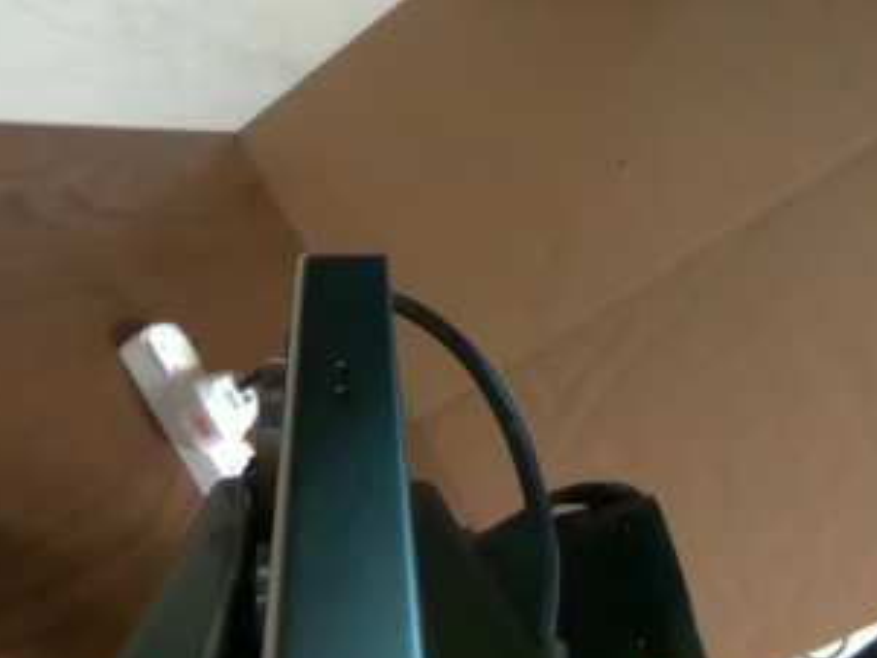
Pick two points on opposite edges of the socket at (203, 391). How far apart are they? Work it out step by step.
Actual span: about 7.0 cm
Endpoints: (158, 421), (234, 372)
Apparent span = sqrt((234 - 158)^2 + (421 - 372)^2) = 90 px
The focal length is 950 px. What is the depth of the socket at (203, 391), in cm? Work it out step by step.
Distance from the camera = focal length * actual span / apparent span = 950 * 7.0 / 90 = 73.9 cm
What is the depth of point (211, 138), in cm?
111.5
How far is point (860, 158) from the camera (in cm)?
91.0
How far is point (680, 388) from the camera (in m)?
0.984
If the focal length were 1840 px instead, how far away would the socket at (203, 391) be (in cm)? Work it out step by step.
Distance from the camera = focal length * actual span / apparent span = 1840 * 7.0 / 90 = 143.1 cm
